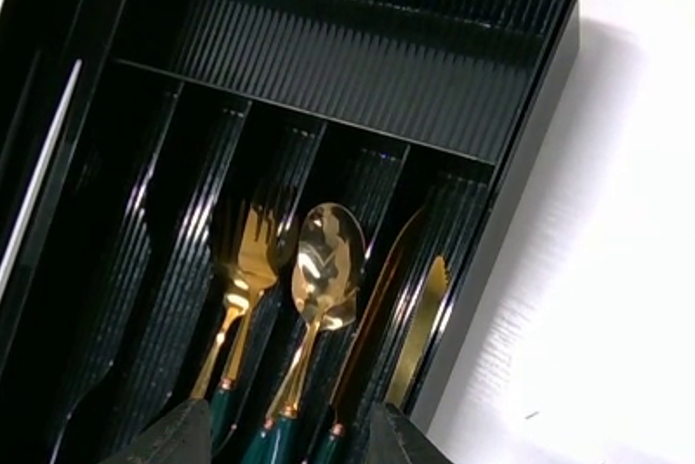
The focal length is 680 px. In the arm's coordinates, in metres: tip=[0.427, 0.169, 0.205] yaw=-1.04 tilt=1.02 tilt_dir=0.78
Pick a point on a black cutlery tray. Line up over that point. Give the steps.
Black cutlery tray: at (292, 65)
Spot straight below the gripper: (452, 407)
Error right in the picture ≈ -0.078 m
Error up in the picture ≈ 0.177 m
Picture right, in the arm's axes = (cos(yaw), sin(yaw)) = (cos(-1.04), sin(-1.04)) = (0.506, -0.862)
Picture up, in the arm's axes = (-sin(yaw), cos(yaw)) = (0.862, 0.506)
Move = error right * picture right + error up * picture up = -0.078 * (0.506, -0.862) + 0.177 * (0.862, 0.506) = (0.113, 0.157) m
Target = tip + move = (0.427, 0.169) + (0.113, 0.157) = (0.540, 0.326) m
Length of the move = sqrt(0.113^2 + 0.157^2) = 0.193 m
Lined up before moving (within 0.02 m)? 0.193 >= 0.02, so no
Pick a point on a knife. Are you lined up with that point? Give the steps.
Knife: at (377, 320)
Spot straight below the gripper: (452, 407)
Error right in the picture ≈ -0.034 m
Error up in the picture ≈ 0.041 m
Picture right, in the arm's axes = (cos(yaw), sin(yaw)) = (cos(-1.04), sin(-1.04)) = (0.506, -0.862)
Picture up, in the arm's axes = (-sin(yaw), cos(yaw)) = (0.862, 0.506)
Move = error right * picture right + error up * picture up = -0.034 * (0.506, -0.862) + 0.041 * (0.862, 0.506) = (0.018, 0.050) m
Target = tip + move = (0.427, 0.169) + (0.018, 0.050) = (0.445, 0.219) m
Length of the move = sqrt(0.018^2 + 0.050^2) = 0.053 m
Lined up (within 0.02 m)? 0.053 >= 0.02, so no
